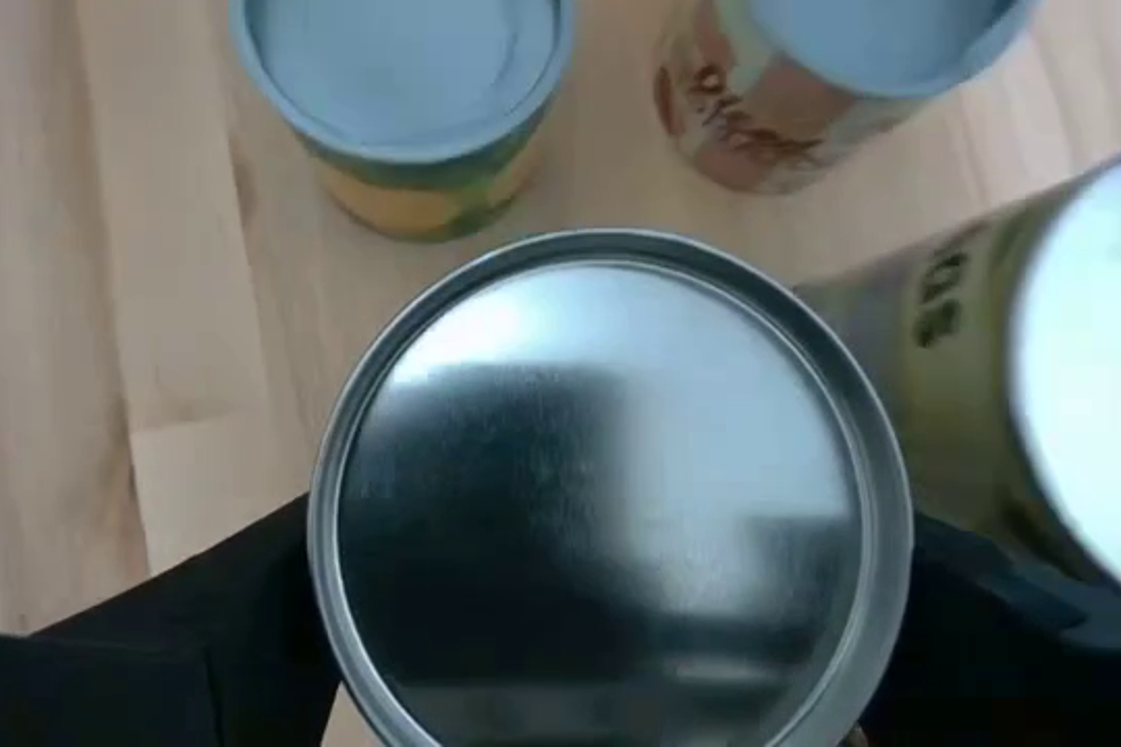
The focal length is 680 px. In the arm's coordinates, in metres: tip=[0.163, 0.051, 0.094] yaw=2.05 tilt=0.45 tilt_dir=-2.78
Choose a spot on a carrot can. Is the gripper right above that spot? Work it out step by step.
Carrot can: pixel (613, 488)
Where the gripper would land: (587, 492)
Error right in the image ≈ -0.002 m
Error up in the image ≈ 0.002 m
Image right, in the arm's axes = (cos(yaw), sin(yaw)) = (cos(2.05), sin(2.05)) = (-0.461, 0.887)
Image up, in the arm's axes = (-sin(yaw), cos(yaw)) = (-0.887, -0.461)
Move = error right × image right + error up × image up = -0.002 × (-0.461, 0.887) + 0.002 × (-0.887, -0.461) = (-0.001, -0.003) m
Target = tip + move = (0.163, 0.051) + (-0.001, -0.003) = (0.162, 0.048) m
Length of the move = √((-0.001)² + (-0.003)²) = 0.003 m
Lined up (within 0.02 m)? 0.003 < 0.02, so yes
